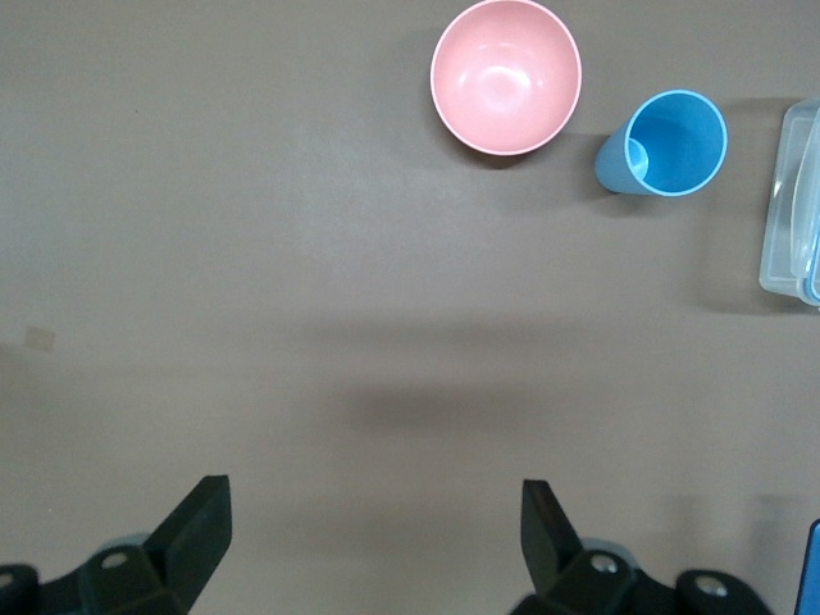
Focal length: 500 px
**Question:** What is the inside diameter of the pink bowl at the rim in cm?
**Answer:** 12.6cm.

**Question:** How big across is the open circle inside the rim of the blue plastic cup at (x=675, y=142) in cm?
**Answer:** 7.6cm.

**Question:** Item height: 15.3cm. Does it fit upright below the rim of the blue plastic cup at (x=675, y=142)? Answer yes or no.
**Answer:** No.

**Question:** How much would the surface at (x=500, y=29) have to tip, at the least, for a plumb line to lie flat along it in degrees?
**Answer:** 41 deg.

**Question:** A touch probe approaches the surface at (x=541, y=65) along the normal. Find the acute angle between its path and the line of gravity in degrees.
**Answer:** 43 deg.

